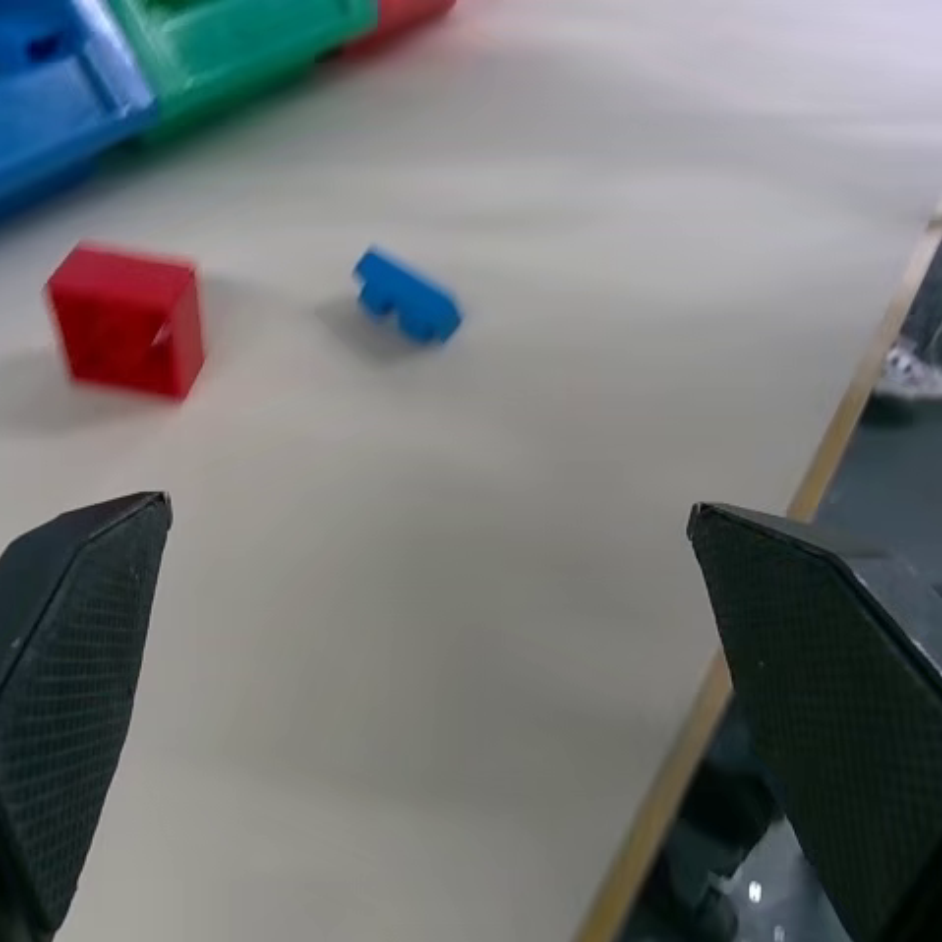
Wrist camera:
Prompt: If the gripper is at the image centre, which way, left or right, must it move in the image to get away from the green block @ (209, 54)?
Response: right

Prompt: Would a gripper starting at the left edge of the image have more or less risk of hitting the red block @ (126, 309) than one at the right edge?
Response: more

Prompt: A shout from the camera bounces off each object. Which of the green block @ (209, 54) or the red block @ (126, 309) sends its echo back slower?
Response: the green block

Prompt: To get the green block @ (209, 54) more centred, should the arm rotate the camera a bit left?
Response: yes

